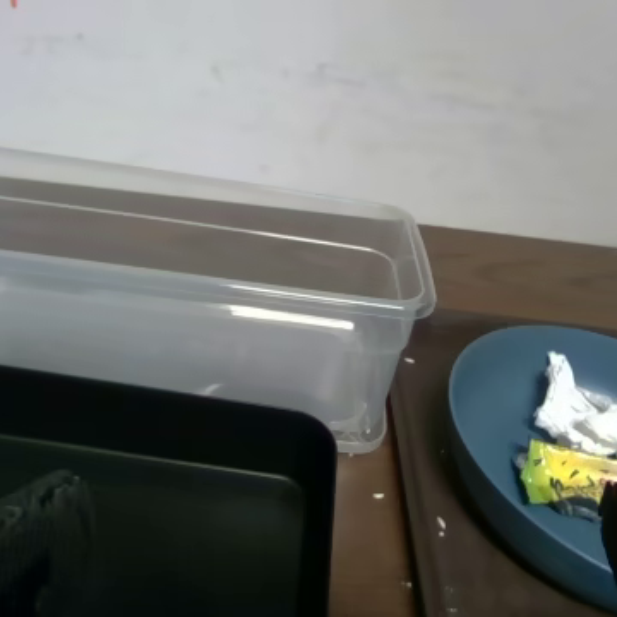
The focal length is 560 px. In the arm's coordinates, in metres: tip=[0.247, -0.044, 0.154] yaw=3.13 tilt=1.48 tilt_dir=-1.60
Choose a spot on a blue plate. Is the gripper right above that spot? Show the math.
Blue plate: pixel (497, 379)
Where the gripper would land: below the picture
Offset right in the picture ≈ 0.125 m
Offset up in the picture ≈ 0.225 m
Picture right, in the arm's axes = (cos(yaw), sin(yaw)) = (cos(3.13), sin(3.13)) = (-1.000, 0.012)
Picture up, in the arm's axes = (-sin(yaw), cos(yaw)) = (-0.012, -1.000)
Move = offset right × picture right + offset up × picture up = 0.125 × (-1.000, 0.012) + 0.225 × (-0.012, -1.000) = (-0.128, -0.224) m
New position = tip + move = (0.247, -0.044) + (-0.128, -0.224) = (0.119, -0.268) m
Distance to move = √((-0.128)² + (-0.224)²) = 0.258 m
Lined up (within 0.02 m)? 0.258 ≥ 0.02, so no
